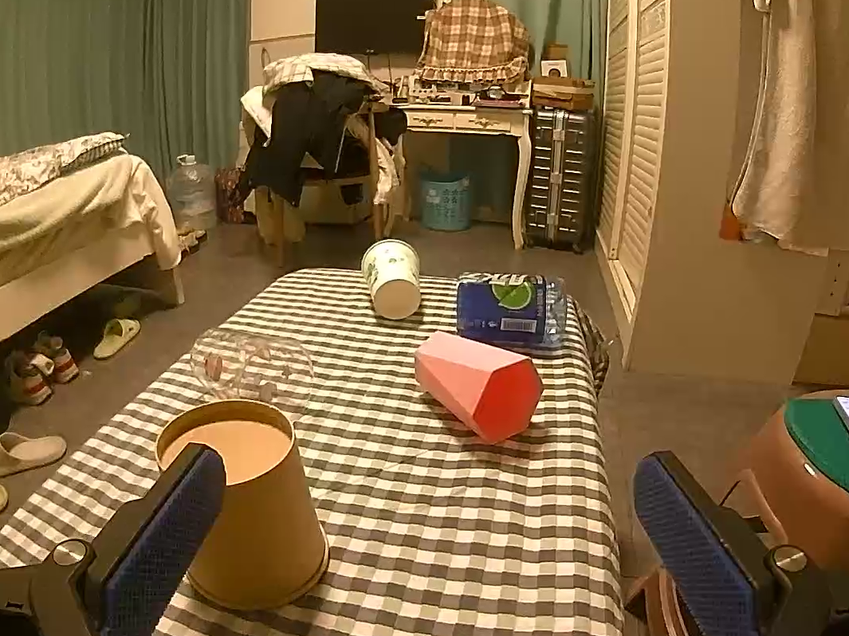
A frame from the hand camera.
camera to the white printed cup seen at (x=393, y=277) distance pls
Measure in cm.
Roughly 53.4 cm.

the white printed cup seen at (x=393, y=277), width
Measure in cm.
Roughly 6.4 cm.

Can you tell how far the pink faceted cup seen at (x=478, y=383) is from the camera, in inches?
Roughly 13.2 in.

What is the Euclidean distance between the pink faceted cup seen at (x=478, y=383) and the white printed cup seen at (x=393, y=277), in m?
Roughly 0.227 m.

